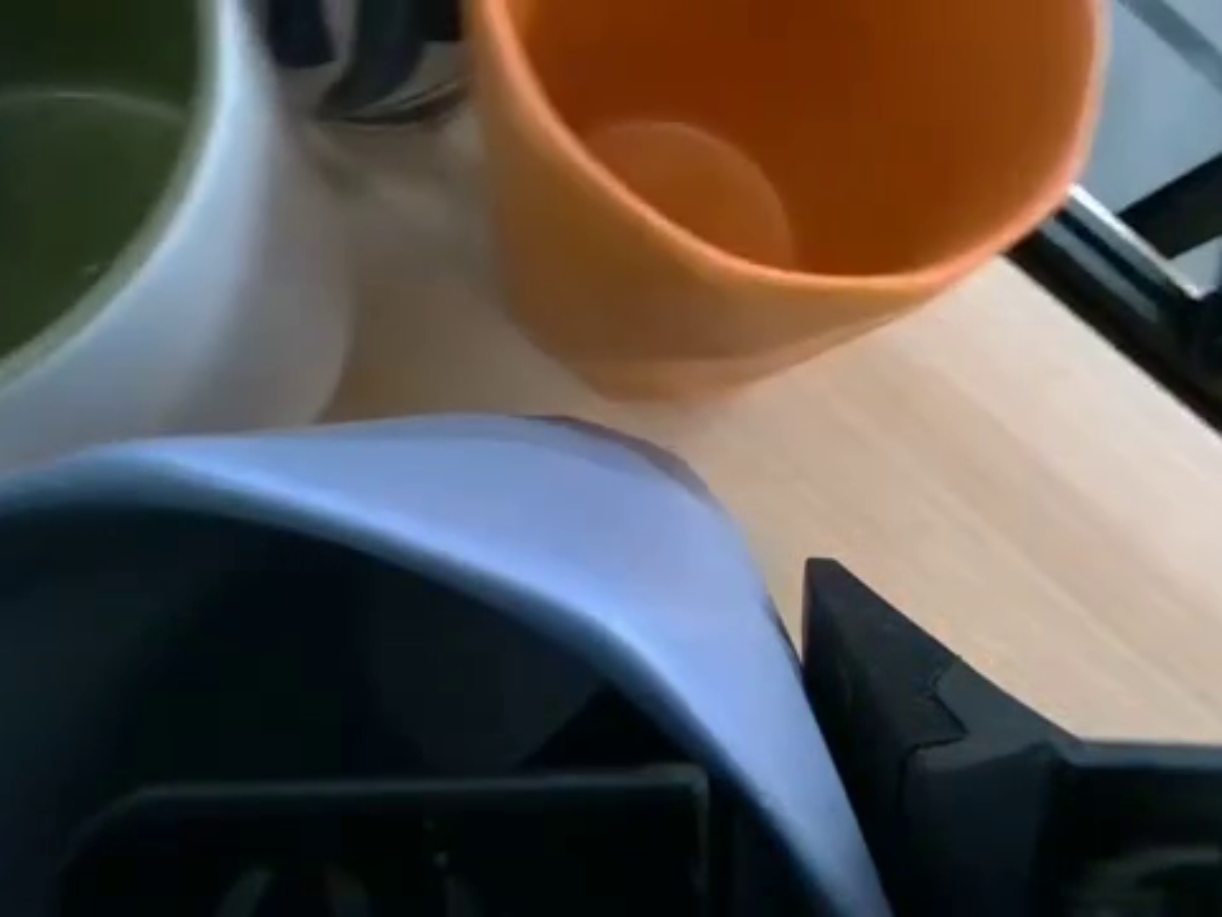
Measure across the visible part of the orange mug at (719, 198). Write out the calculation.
True span ~ 7.8 cm
Endpoints: (495, 198), (1060, 198)
Span in the image = 1060 - 495 = 565 px
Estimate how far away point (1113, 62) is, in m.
1.48
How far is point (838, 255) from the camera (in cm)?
17.7
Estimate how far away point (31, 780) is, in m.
0.08
